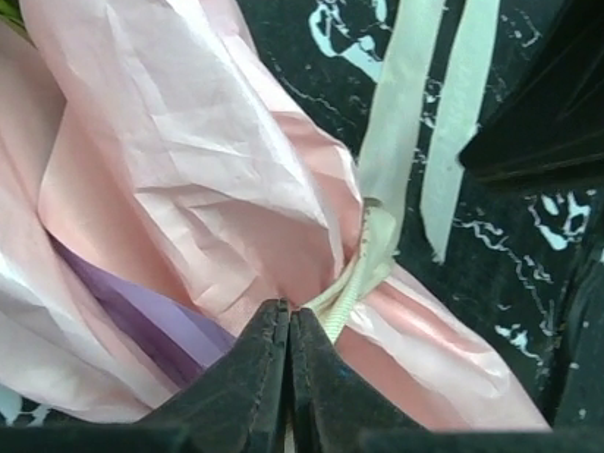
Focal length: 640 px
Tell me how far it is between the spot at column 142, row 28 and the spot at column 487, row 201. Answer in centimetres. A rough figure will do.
around 23 cm
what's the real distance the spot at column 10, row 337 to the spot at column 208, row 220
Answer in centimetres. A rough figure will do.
around 6 cm
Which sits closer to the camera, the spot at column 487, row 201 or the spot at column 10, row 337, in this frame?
the spot at column 10, row 337
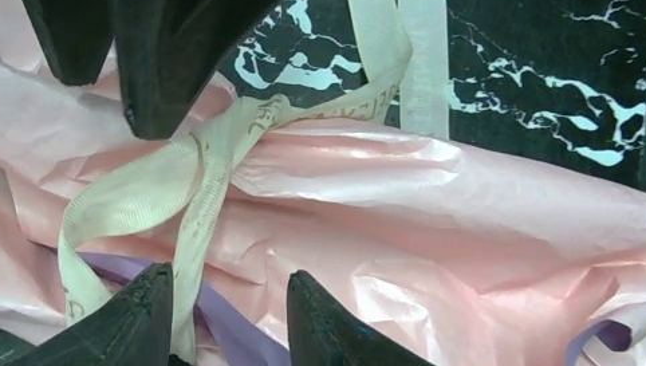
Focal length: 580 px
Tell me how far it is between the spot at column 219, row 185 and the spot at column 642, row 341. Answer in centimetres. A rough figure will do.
around 19 cm
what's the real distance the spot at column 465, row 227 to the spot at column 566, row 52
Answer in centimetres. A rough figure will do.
around 15 cm
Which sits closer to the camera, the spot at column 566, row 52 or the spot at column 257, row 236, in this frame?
the spot at column 257, row 236
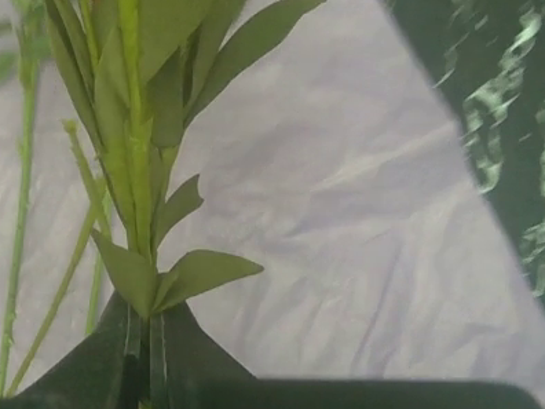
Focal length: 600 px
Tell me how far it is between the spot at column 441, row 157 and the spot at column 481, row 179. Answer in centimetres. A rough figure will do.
around 3 cm
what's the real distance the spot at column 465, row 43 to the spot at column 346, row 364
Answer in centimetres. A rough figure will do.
around 24 cm
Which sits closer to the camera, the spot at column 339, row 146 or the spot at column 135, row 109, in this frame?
the spot at column 135, row 109
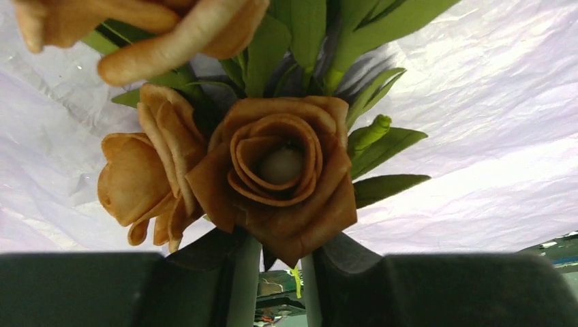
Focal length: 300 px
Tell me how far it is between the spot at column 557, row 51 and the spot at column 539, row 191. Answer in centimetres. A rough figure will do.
around 10 cm
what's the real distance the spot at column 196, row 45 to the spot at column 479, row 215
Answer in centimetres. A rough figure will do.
around 19 cm
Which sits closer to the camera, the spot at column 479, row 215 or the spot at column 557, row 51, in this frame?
the spot at column 557, row 51
